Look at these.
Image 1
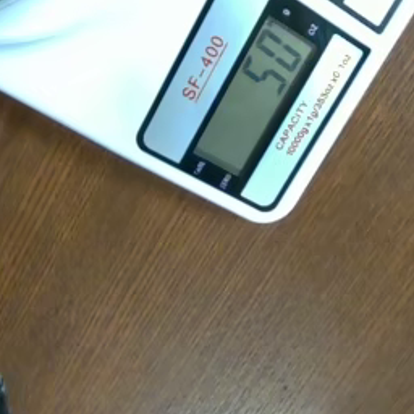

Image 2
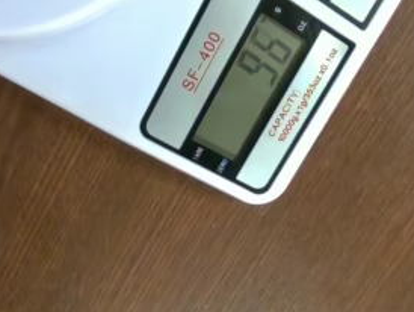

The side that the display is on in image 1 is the right.
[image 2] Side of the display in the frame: right.
